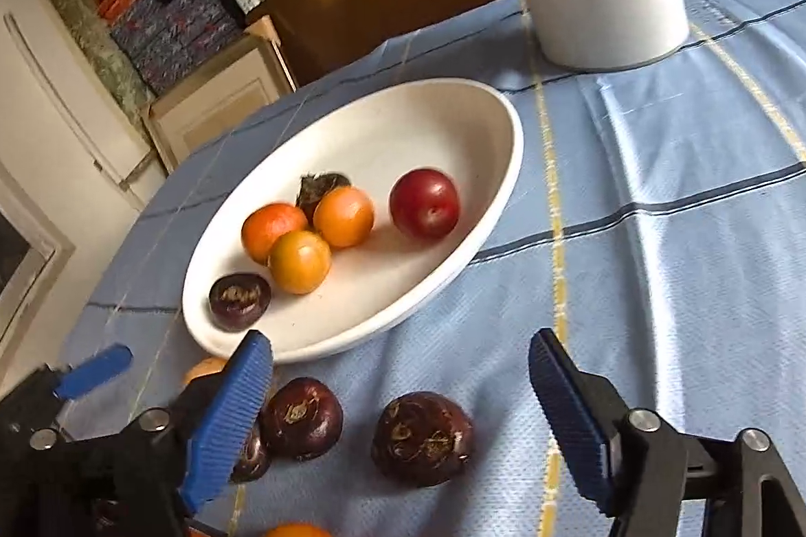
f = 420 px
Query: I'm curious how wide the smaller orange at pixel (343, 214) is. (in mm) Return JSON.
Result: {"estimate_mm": 37}
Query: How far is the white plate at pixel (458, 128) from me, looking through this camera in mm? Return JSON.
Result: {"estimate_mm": 301}
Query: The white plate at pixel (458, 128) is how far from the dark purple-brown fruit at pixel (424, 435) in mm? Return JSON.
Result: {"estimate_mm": 219}
